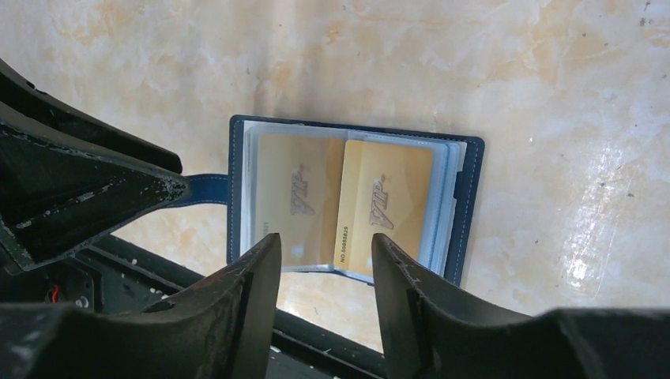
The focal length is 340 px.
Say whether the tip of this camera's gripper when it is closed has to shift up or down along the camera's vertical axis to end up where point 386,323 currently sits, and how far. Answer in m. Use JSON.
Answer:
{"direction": "down", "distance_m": 0.022}

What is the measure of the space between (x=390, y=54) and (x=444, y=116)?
5.0 centimetres

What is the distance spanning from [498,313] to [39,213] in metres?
0.19

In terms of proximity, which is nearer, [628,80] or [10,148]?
[10,148]

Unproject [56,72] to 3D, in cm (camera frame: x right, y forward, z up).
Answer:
(-28.8, 34.9, 12.4)

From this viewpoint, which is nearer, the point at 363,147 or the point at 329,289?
the point at 363,147

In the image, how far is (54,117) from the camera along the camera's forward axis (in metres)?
0.17

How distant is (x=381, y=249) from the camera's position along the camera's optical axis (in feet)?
0.41

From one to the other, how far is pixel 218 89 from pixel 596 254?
26.9cm

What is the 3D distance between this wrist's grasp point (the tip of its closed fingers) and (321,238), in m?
0.08

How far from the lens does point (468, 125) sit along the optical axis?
194 millimetres

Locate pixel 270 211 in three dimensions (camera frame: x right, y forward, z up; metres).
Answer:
(-0.042, 0.223, -0.013)

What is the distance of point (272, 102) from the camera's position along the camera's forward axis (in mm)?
246

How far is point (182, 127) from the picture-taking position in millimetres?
286

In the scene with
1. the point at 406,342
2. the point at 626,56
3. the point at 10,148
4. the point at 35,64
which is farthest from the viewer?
the point at 35,64

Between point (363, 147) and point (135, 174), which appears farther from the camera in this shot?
point (363, 147)

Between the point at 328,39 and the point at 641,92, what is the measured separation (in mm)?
170

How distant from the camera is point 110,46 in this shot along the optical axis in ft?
1.01

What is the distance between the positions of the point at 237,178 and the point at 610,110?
0.21 m

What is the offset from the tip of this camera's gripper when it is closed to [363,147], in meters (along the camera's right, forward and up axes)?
(0.021, 0.061, 0.048)

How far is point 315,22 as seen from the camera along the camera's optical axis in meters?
0.22

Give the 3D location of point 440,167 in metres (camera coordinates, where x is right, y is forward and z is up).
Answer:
(0.059, 0.193, 0.014)

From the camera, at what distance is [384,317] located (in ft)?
0.38

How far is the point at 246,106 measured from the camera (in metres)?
0.26

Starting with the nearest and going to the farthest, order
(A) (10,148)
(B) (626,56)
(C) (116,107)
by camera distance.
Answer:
(A) (10,148) → (B) (626,56) → (C) (116,107)

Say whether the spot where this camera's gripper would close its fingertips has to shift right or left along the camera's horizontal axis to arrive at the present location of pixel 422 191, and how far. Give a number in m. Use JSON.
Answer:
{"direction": "right", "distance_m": 0.054}

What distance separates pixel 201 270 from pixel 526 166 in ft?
0.87
